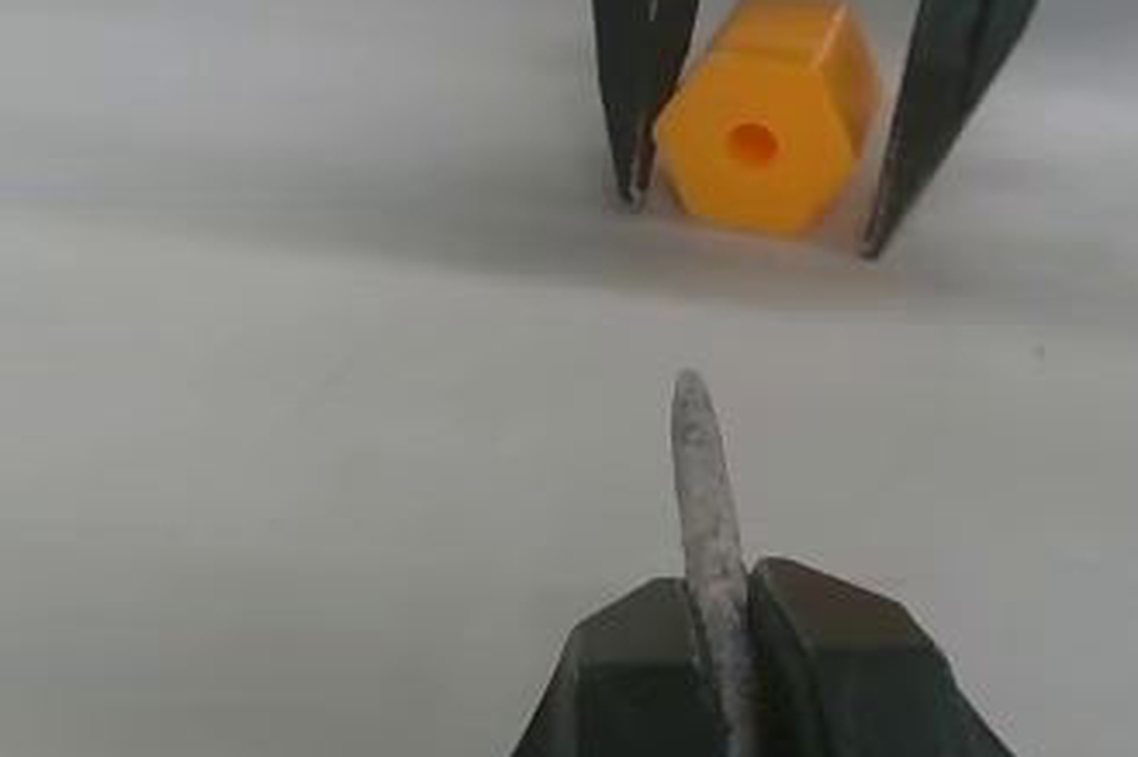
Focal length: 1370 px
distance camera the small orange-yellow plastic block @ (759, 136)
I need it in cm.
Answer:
About 21.2cm.
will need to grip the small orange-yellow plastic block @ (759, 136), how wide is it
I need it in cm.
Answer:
About 2.8cm.
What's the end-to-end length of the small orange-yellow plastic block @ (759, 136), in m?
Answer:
About 0.040m.
